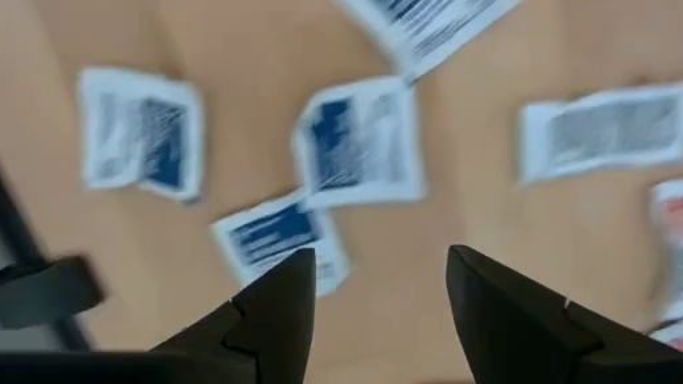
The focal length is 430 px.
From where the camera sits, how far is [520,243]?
183mm

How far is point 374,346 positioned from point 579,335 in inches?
6.03

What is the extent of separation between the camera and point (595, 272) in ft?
0.613

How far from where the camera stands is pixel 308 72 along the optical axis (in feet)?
0.527

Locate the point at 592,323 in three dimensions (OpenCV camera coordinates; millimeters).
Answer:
(38, 20, 66)

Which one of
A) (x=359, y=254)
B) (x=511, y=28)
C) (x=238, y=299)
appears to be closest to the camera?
(x=238, y=299)

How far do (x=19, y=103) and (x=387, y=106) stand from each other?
0.145 metres

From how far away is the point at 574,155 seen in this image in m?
0.167

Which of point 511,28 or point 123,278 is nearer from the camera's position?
point 511,28

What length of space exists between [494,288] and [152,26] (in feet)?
0.481

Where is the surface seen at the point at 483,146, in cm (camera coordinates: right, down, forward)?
(5.5, -1.8, 16.9)

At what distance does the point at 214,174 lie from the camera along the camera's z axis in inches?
6.92

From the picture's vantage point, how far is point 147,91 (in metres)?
0.162

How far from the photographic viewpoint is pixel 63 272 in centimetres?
19.0

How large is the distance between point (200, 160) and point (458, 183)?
4.09 inches

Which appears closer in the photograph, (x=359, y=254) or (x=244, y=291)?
(x=244, y=291)

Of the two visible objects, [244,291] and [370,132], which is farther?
[370,132]

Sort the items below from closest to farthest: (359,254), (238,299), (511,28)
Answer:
(238,299) < (511,28) < (359,254)

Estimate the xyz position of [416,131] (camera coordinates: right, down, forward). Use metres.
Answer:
(0.029, -0.023, 0.168)

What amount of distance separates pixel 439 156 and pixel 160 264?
13.0cm

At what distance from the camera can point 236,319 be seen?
0.067 m

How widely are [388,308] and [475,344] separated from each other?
0.365ft

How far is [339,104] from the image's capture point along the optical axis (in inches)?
6.45
